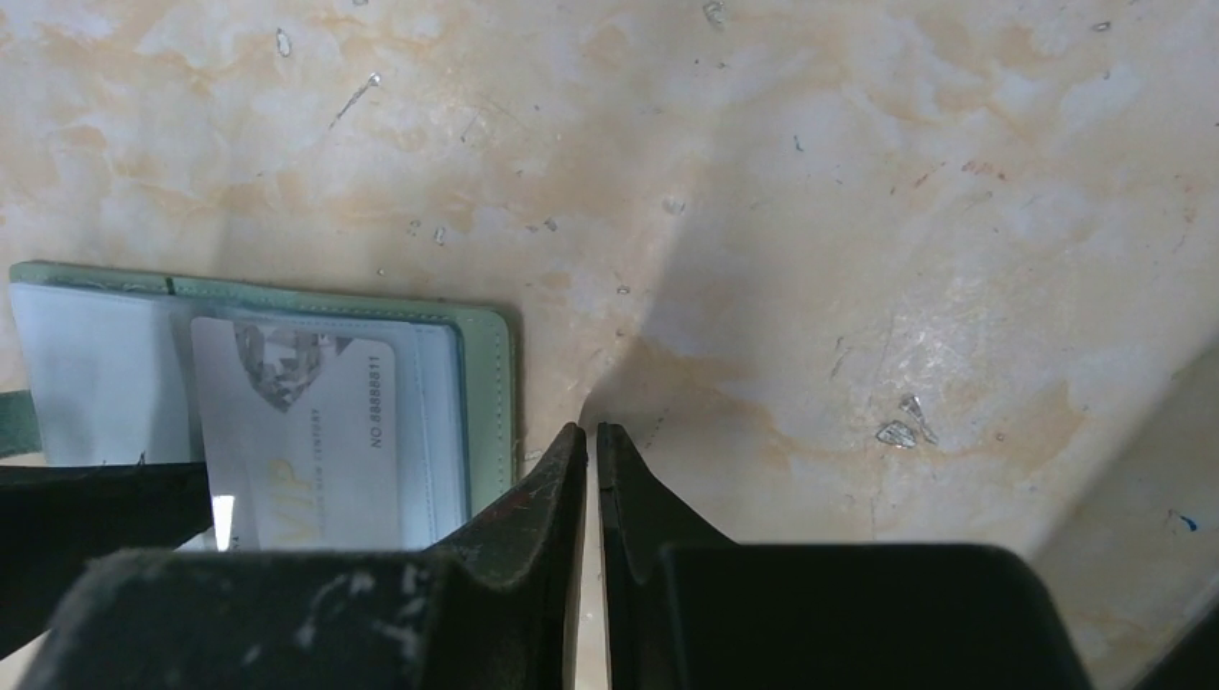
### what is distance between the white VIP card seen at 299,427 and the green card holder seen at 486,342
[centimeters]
5.5 cm

